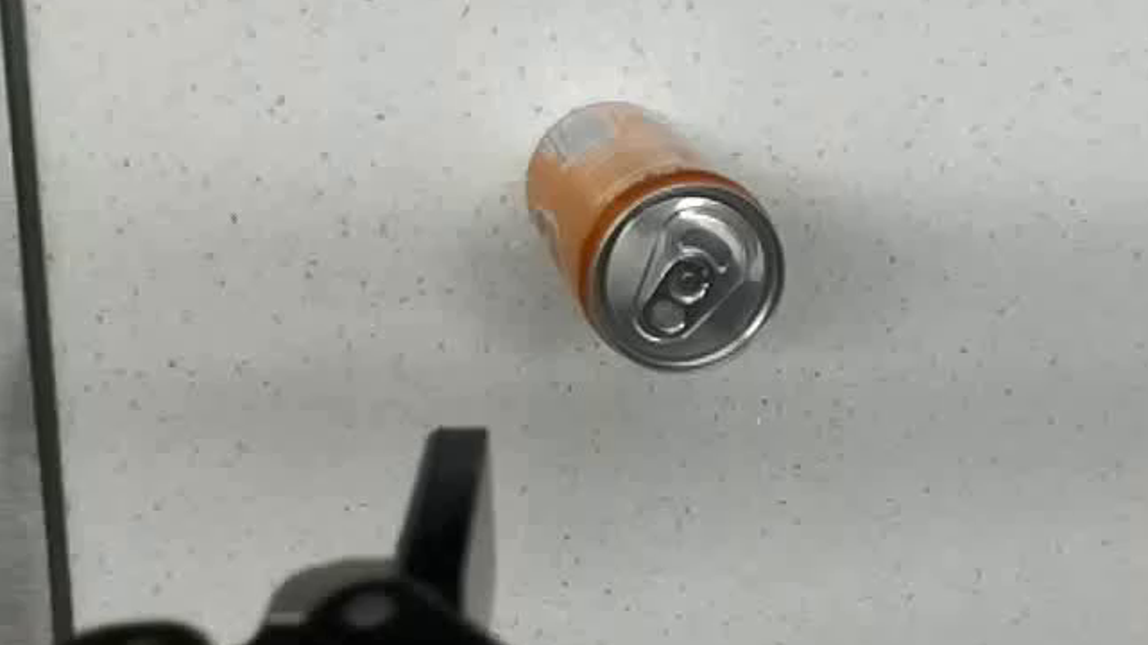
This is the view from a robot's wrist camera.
Operator: How much is the width of the can seen at <661, 237> in metres?
Robot: 0.052 metres.
Operator: Report the depth value at the can seen at <661, 237>. Answer in metres.
Robot: 0.342 metres.
